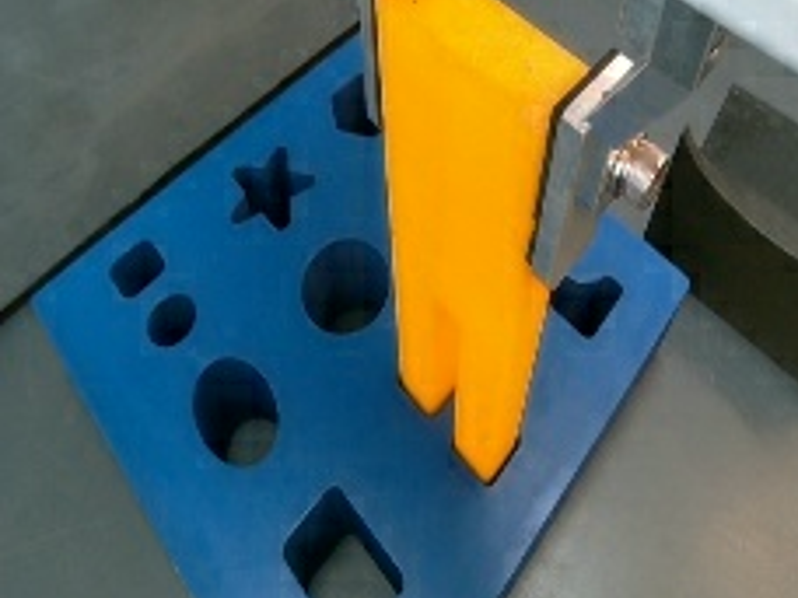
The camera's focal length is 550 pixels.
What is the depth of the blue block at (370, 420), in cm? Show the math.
Physical span ≈ 23.6 cm
Edges: (104, 237), (536, 535)
Span in the image = sqrt((536 - 104)^2 + (535 - 237)^2) = 525 px
Distance from the camera = focal length * physical span / span in the image = 550 * 23.6 / 525 = 24.7 cm
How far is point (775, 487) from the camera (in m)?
0.27
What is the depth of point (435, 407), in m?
0.23
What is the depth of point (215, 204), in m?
0.29
